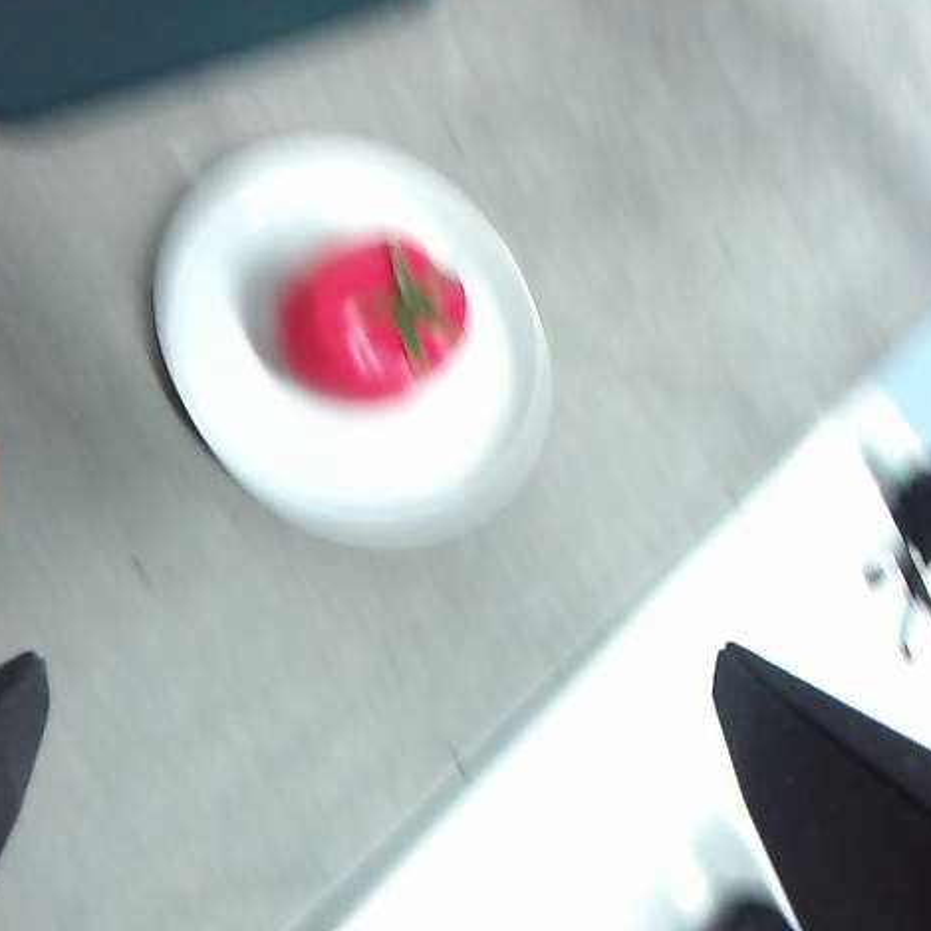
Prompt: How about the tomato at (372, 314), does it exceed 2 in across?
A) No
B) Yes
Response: B

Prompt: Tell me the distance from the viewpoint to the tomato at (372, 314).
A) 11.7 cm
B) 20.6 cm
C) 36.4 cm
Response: C

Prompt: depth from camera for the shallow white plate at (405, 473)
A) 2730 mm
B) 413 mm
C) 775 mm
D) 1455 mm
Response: B

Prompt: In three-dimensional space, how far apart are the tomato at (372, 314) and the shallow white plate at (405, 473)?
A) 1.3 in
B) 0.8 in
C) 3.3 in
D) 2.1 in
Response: C

